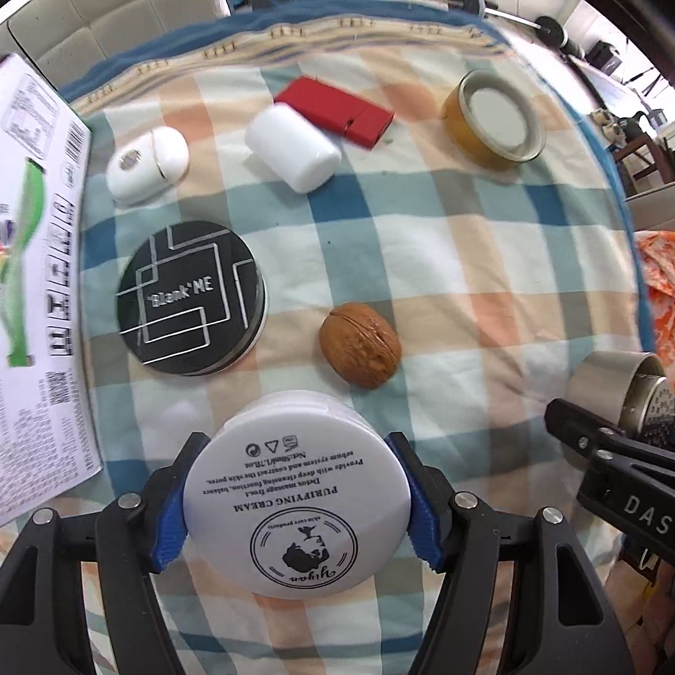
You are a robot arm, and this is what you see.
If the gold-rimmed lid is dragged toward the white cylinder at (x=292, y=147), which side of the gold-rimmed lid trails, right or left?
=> right
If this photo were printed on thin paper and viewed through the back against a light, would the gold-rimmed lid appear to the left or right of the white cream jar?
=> left
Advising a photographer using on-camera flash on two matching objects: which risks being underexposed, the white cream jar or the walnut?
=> the walnut
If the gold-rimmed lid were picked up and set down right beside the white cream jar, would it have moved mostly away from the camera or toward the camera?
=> toward the camera
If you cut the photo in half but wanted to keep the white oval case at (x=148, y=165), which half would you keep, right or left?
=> left
